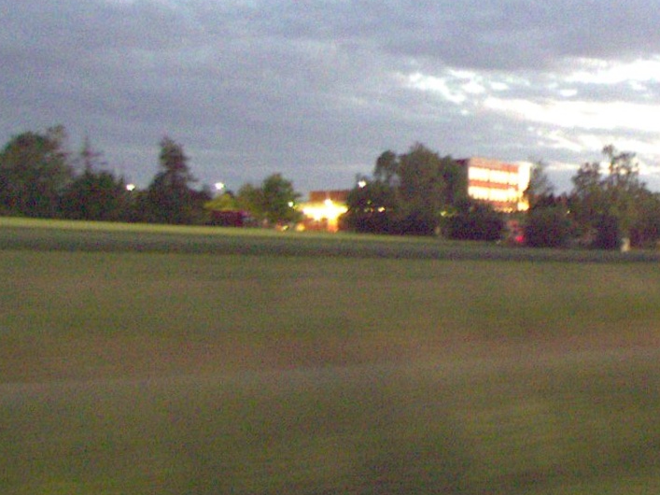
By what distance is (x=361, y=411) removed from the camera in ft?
22.7

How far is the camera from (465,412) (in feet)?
24.4

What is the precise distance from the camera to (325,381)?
290 inches

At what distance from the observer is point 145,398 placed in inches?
230

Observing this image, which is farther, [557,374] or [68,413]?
[557,374]

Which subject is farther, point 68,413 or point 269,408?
point 269,408

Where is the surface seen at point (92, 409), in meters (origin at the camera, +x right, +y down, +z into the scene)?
(-1.47, 0.99, 6.19)

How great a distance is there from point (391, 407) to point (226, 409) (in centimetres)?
125

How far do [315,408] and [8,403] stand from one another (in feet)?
6.73

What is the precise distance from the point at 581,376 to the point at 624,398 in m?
0.45

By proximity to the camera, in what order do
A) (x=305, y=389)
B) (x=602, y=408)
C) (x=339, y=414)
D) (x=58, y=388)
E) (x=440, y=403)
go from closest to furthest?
(x=58, y=388), (x=440, y=403), (x=305, y=389), (x=339, y=414), (x=602, y=408)

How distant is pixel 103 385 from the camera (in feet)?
20.0

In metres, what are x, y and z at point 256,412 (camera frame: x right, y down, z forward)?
(-0.47, 1.06, 6.34)

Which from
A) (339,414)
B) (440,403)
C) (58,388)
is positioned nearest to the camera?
(58,388)

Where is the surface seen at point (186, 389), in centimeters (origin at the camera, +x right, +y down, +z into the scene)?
(-90, 89, 627)

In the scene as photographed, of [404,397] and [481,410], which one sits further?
[481,410]

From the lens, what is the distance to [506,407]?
6845 mm

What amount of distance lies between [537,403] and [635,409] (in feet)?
2.95

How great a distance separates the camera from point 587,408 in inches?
315

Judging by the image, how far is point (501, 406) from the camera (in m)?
7.08

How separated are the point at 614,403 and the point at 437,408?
1.79 m

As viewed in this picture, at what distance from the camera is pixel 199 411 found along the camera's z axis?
609cm

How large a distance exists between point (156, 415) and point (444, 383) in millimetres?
2373
